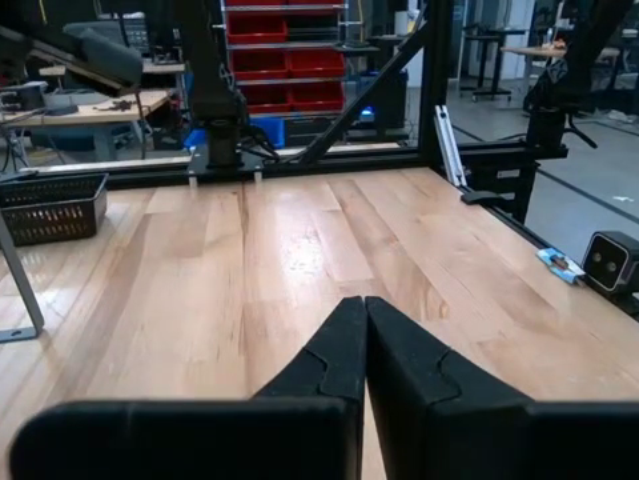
Guess how far the spot at pixel <71, 244> is from the lens. Measure in mm.
534
Compared with the spot at pixel <350, 358>, is the spot at pixel <53, 335> closer to the camera? Answer yes or no.
no
Please report the distance between the lens and the spot at pixel <179, 387>. Measure in mm.
314
So how far away from us is the spot at pixel <357, 187> in this picture, in mm?
693
Which object lies further away from the lens, the spot at pixel <116, 142> or the spot at pixel <467, 223>?
spot at pixel <116, 142>
